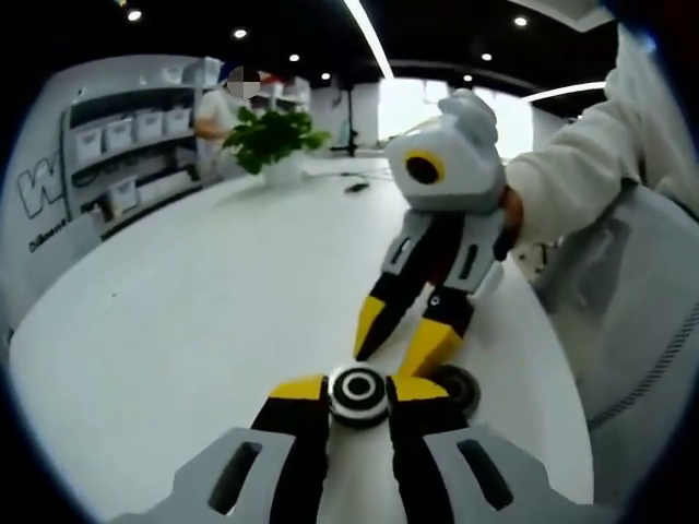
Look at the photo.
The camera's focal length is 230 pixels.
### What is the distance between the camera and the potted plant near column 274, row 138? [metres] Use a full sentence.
The camera sees the potted plant near column 274, row 138 at a depth of 0.612 metres.

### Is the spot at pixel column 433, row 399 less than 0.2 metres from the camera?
Yes.

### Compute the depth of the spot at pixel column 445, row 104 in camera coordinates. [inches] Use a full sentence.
The camera sees the spot at pixel column 445, row 104 at a depth of 4.8 inches.

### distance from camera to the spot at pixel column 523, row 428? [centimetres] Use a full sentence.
From the lens, the spot at pixel column 523, row 428 is about 9.7 centimetres away.

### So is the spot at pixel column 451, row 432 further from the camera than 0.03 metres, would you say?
Yes.

